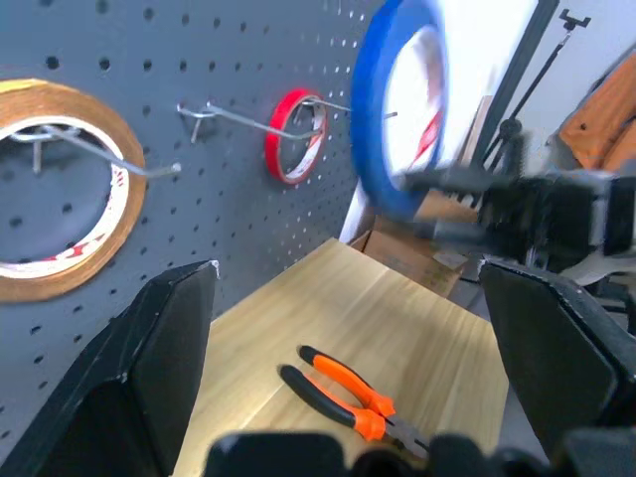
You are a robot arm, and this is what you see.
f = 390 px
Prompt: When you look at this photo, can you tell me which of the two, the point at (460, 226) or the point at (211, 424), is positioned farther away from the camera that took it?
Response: point at (211, 424)

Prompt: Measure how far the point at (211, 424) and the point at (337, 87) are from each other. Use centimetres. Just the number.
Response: 32.6

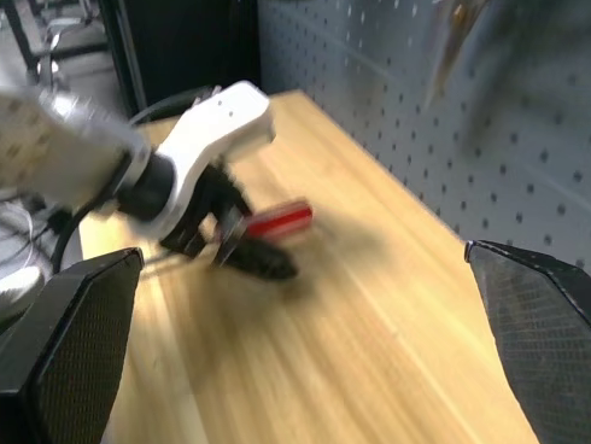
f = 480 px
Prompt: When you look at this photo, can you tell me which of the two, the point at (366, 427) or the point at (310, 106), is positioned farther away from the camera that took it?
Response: point at (310, 106)

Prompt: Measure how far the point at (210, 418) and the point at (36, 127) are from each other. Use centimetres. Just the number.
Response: 18.5

